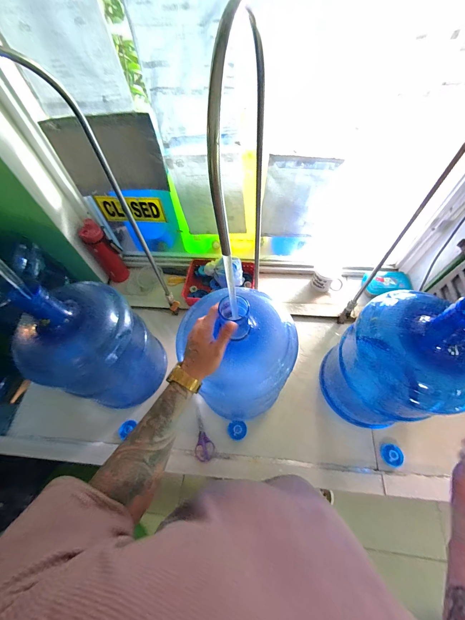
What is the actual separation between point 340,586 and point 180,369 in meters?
0.32

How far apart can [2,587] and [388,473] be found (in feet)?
2.68

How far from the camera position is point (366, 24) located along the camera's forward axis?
1.688ft

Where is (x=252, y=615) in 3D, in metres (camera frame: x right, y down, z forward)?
(0.014, 0.218, 0.183)

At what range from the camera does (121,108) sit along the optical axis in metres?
0.62

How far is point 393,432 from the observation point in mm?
764

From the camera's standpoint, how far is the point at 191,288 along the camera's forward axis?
3.281ft

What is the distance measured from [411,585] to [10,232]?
6.089ft

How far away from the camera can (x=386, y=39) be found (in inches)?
20.59

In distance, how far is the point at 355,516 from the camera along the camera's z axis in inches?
48.81

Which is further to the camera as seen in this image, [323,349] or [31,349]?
[323,349]

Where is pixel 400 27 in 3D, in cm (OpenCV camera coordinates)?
(33.0, -55.6, 50.3)

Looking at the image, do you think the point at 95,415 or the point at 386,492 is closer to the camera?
the point at 386,492

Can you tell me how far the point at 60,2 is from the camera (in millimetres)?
489

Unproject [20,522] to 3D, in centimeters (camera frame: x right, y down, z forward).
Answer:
(-21.7, 21.8, 26.2)

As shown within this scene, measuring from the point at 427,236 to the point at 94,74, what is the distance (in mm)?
1032

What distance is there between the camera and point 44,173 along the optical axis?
29.93 inches

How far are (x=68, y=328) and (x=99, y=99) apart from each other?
546 mm

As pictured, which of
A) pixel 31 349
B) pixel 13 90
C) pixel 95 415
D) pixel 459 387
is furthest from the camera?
pixel 95 415

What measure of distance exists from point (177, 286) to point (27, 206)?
0.55m

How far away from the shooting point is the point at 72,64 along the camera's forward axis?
0.56 meters

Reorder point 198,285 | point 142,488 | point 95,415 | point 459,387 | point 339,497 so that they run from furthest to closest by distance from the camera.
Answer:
point 339,497, point 198,285, point 95,415, point 459,387, point 142,488

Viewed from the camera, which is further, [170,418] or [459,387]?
[459,387]
